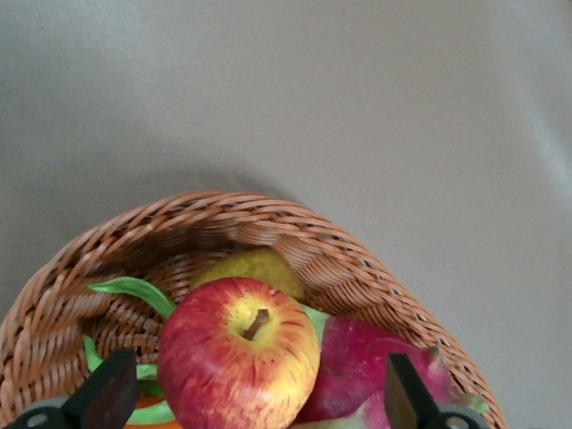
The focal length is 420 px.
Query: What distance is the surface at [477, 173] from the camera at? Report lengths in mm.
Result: That's 319 mm.
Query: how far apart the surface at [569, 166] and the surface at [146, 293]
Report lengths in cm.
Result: Somewhere around 33 cm.
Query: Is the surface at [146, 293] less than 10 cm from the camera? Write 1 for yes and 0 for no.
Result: 0
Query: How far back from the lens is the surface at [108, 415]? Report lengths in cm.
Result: I'd estimate 13 cm.
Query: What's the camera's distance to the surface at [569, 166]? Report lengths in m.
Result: The surface at [569, 166] sits about 0.33 m away.
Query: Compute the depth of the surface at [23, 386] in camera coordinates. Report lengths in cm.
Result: That's 22 cm.
